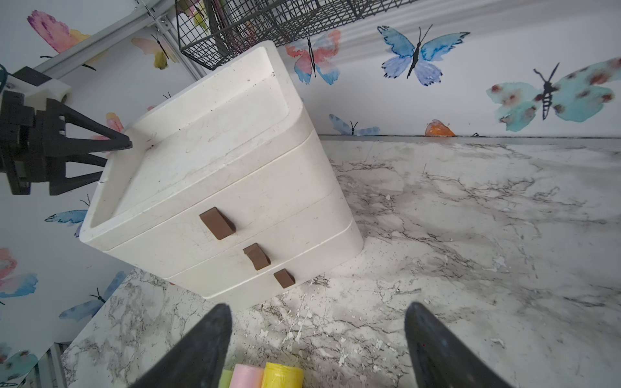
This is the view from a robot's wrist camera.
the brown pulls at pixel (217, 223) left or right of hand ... Left
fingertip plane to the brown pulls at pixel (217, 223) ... 130 mm
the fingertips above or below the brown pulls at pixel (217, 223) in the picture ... Below
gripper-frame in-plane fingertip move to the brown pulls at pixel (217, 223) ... 102 mm to the left and 43 mm down
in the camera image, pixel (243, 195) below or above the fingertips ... Above
